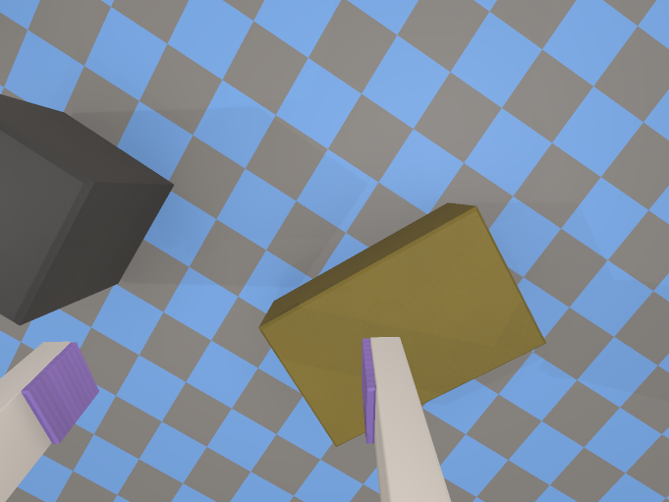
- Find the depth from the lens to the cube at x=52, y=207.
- It's about 0.089 m away.
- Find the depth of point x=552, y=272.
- It's about 0.140 m away.
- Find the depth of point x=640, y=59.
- It's about 0.127 m away.
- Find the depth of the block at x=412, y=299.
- It's about 0.111 m away.
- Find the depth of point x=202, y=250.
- It's about 0.140 m away.
